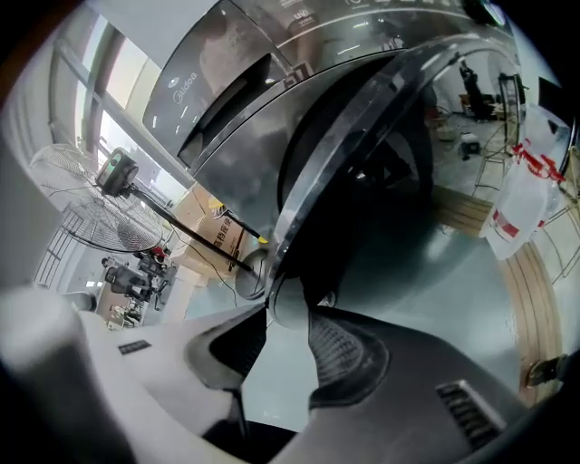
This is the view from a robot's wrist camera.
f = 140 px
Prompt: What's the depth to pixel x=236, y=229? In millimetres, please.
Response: 1297 mm

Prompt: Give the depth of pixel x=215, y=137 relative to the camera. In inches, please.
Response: 5.1 in

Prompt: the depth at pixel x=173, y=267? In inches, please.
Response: 90.3 in

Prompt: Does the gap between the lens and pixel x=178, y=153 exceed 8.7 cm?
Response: Yes

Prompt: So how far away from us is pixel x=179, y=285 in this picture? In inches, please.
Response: 68.1 in

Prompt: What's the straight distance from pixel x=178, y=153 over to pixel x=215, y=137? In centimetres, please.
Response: 7.4 cm

